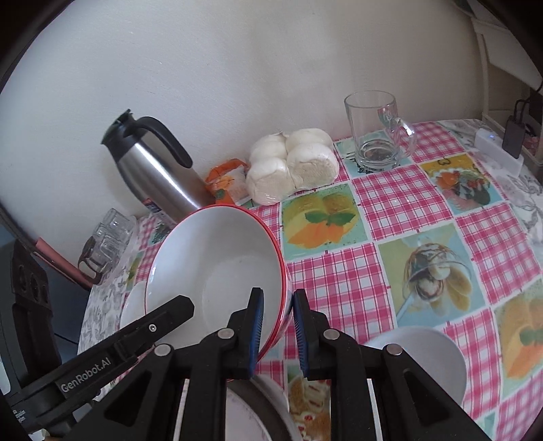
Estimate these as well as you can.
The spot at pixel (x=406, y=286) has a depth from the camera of 189 mm.
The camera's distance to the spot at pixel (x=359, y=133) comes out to 267 mm.
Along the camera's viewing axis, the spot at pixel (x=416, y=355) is 124 mm out.
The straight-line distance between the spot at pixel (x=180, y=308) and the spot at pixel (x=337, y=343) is 106 mm.
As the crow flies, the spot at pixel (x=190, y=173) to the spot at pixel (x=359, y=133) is 313 mm.
